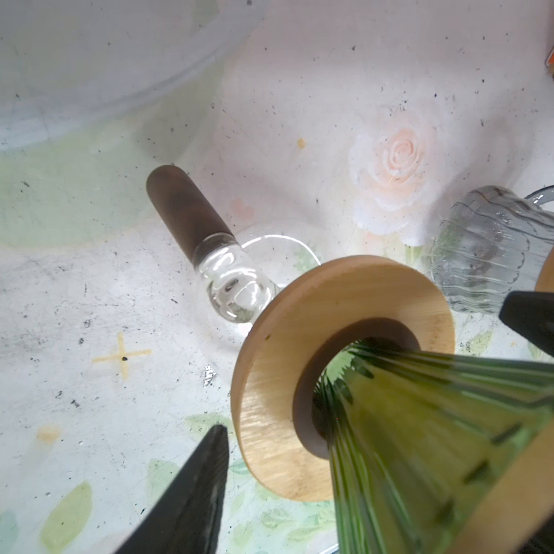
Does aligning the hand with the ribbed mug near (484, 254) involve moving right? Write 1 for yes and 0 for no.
1
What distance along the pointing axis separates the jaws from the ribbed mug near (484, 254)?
Looks like 15.6 centimeters.
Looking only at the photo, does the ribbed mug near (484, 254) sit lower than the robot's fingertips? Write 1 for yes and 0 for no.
0.
